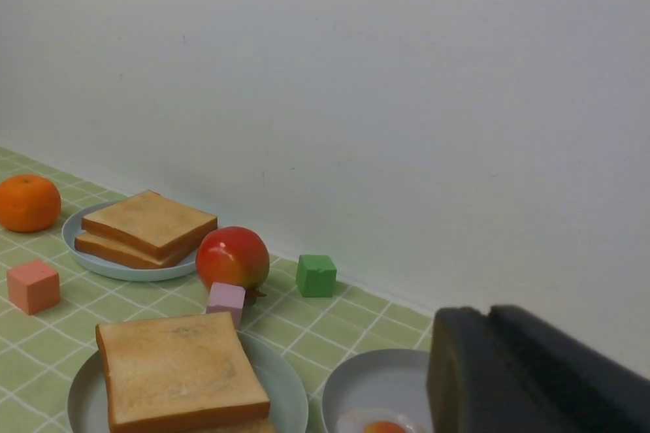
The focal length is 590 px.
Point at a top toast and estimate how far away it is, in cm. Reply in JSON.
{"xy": [183, 386], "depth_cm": 44.0}
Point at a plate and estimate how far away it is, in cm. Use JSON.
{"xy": [279, 379], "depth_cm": 50.8}
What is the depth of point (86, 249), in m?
0.680
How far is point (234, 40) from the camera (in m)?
0.689
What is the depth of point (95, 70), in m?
0.825
